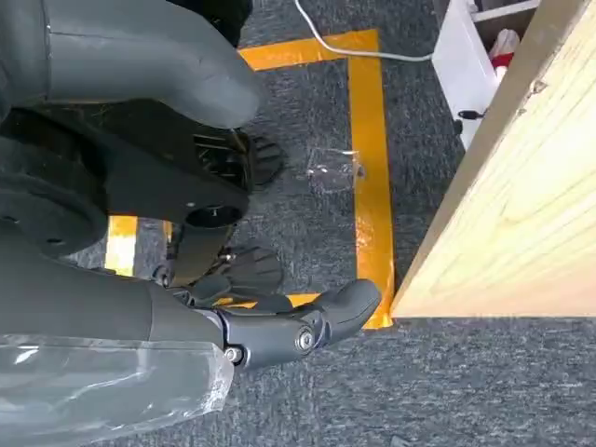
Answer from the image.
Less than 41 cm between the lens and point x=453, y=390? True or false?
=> False.
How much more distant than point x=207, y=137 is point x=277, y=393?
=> 34.9 cm.
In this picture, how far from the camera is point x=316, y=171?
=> 75.0 cm.
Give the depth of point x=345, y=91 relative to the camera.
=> 79.6 cm.
